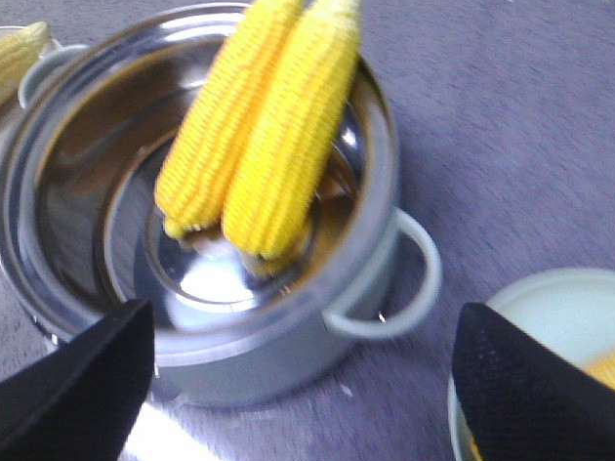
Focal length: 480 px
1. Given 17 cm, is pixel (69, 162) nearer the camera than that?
No.
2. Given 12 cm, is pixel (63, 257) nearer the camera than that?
No.
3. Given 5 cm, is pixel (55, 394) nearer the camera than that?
No.
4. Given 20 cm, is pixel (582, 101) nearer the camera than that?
No.
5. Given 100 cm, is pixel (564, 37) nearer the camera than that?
Yes.
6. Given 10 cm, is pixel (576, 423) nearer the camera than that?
Yes.
